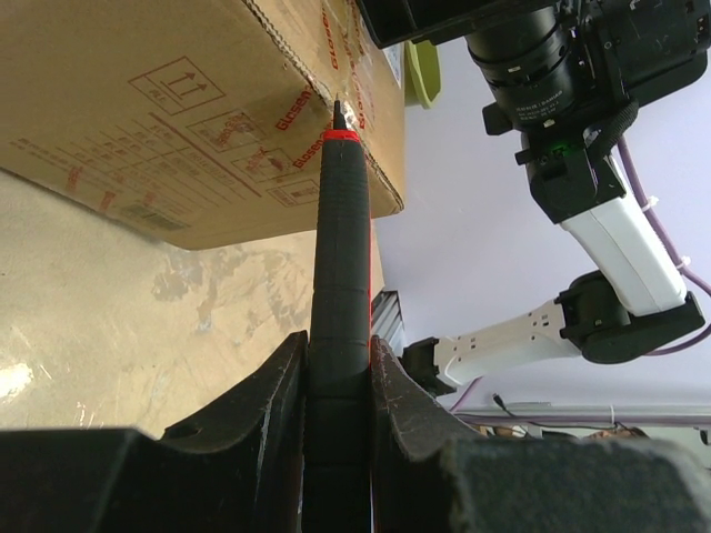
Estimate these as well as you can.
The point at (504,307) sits 92.1 centimetres from the camera.
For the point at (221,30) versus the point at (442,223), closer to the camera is the point at (221,30).
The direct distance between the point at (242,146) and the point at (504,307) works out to 80.9 centimetres.
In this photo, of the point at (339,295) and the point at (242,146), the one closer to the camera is the point at (339,295).
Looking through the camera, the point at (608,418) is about 88.0 centimetres away.
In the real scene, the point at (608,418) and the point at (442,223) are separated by 52.5 centimetres, point to point.
